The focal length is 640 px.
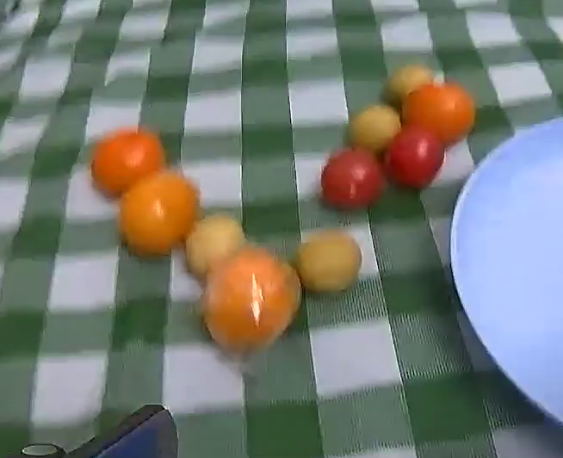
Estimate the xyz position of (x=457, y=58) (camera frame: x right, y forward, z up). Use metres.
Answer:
(0.109, 0.387, 0.110)

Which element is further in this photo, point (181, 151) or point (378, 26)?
point (378, 26)

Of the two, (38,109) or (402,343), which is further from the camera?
(38,109)

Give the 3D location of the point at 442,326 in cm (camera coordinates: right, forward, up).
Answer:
(6.6, 25.5, -4.0)

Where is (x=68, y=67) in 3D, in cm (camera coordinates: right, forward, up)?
(-15.0, 41.9, 11.1)

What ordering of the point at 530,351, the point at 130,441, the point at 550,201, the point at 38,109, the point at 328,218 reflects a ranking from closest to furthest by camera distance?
the point at 130,441, the point at 530,351, the point at 550,201, the point at 328,218, the point at 38,109

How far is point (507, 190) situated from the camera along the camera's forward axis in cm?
28.4

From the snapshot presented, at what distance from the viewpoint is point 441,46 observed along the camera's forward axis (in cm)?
39.7

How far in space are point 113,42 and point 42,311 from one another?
0.228 m

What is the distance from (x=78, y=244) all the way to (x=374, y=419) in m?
0.170

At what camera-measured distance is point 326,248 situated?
0.271m

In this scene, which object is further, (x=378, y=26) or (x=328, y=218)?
(x=378, y=26)

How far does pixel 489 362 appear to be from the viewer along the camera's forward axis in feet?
0.783

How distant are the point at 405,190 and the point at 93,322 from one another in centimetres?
16.5

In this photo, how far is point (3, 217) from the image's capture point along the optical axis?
0.326 metres

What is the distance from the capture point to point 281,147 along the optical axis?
1.150 feet

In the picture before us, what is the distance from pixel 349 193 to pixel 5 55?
1.048 ft

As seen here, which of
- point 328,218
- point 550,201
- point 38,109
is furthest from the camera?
point 38,109

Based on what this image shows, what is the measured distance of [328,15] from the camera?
43.4 centimetres

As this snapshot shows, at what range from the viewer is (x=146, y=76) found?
401 millimetres

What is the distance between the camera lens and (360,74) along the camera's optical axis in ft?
1.260

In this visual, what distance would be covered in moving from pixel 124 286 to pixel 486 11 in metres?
0.310

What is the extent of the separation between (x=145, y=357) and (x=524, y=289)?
16.3cm
